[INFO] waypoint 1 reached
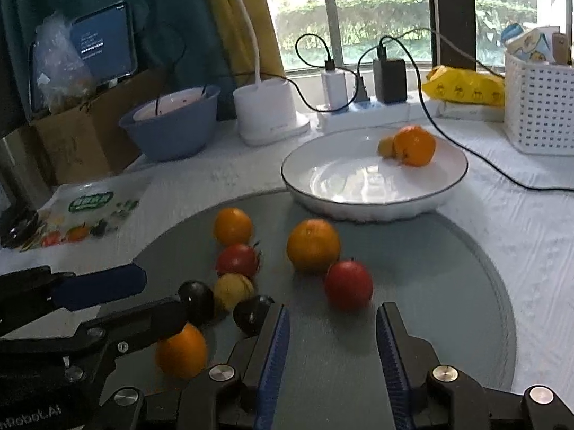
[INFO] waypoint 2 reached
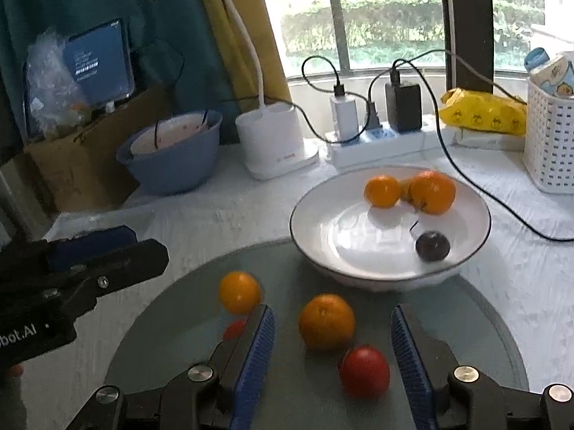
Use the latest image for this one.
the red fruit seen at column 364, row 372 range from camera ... 17.4 cm
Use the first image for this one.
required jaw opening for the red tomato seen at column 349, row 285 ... 3.0 cm
